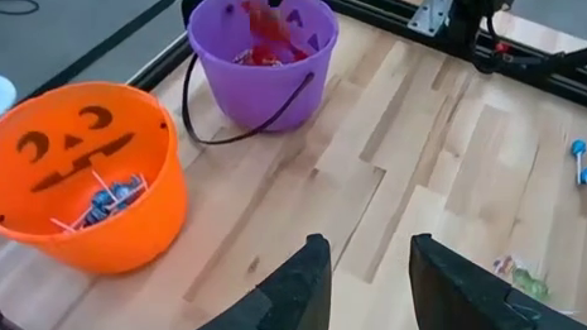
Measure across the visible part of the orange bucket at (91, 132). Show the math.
Physical size ≈ 18.0 cm
Edge pixels: (49, 254), (123, 85)
Apparent size = √((123 - 49)² + (254 - 85)²) = 184 px
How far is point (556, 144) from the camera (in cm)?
60.4
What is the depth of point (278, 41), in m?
0.600
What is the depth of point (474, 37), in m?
0.682
